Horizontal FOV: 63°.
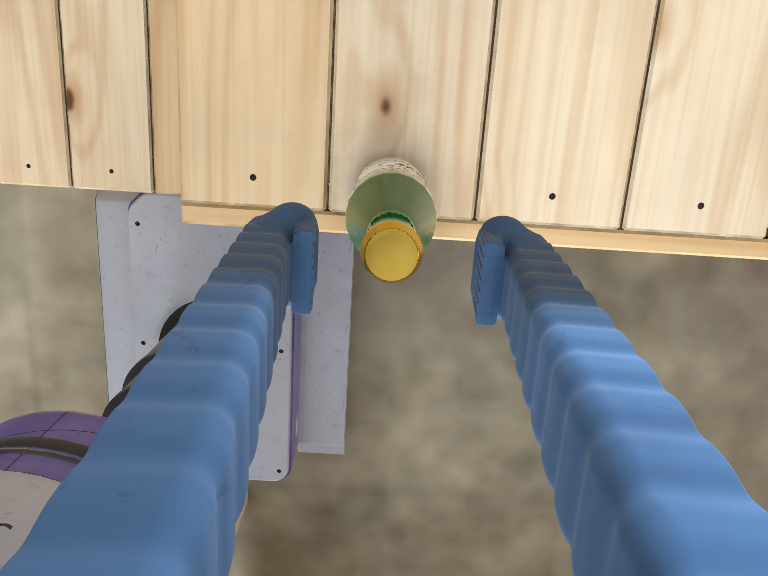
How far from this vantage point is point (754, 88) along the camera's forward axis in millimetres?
500

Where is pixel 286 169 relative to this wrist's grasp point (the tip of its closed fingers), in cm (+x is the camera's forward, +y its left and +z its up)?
(21.8, 8.7, 8.6)

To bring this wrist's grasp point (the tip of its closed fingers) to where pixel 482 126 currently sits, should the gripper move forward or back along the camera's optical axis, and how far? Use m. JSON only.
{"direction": "forward", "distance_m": 0.209}

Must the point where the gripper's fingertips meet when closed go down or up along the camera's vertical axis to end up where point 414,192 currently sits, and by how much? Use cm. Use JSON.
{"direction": "up", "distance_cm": 4.5}

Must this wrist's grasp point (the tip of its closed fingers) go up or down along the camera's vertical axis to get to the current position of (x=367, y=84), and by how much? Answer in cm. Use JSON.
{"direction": "up", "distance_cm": 15.0}

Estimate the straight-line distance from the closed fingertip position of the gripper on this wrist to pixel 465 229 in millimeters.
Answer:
242

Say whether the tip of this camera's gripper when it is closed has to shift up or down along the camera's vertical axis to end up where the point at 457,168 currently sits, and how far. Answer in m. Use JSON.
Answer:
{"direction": "up", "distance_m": 0.086}

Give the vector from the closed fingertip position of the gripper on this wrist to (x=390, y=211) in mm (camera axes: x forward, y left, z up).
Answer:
(48, 2, 30)

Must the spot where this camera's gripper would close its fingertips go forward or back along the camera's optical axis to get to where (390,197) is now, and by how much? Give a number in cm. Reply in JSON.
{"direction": "forward", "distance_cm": 6.5}

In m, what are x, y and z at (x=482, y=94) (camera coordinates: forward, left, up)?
(0.503, -0.079, 0.155)

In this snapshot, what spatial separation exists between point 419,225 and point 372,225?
0.121ft

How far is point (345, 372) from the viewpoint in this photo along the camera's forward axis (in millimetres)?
1298

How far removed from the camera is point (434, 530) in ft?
5.106

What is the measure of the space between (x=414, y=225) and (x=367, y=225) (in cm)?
2.7

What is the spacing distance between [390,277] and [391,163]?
0.168m

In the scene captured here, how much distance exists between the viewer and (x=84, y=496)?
0.086 metres

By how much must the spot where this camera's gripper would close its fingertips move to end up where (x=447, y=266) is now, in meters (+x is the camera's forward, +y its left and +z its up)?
(1.064, -0.133, 0.034)

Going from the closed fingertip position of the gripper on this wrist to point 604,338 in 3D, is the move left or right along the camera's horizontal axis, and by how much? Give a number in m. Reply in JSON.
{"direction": "right", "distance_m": 0.052}

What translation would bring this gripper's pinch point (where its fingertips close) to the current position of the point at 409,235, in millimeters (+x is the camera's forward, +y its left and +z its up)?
(2, -7, 13)

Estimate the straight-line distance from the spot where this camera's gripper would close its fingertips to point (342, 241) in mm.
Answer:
925
